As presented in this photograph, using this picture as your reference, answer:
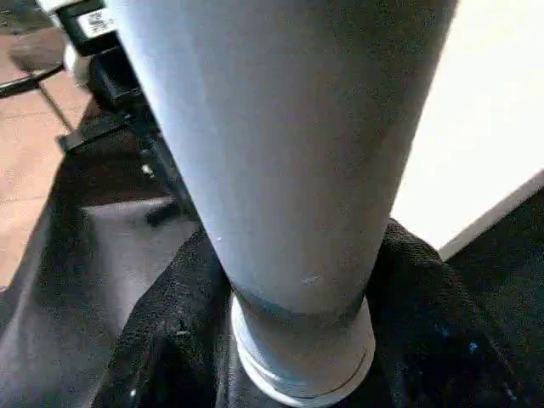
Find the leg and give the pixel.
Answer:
(288,169)

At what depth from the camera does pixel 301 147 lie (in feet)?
0.148

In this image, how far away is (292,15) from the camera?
0.111ft

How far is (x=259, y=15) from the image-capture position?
3.4 centimetres

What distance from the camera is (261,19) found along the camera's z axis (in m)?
0.034
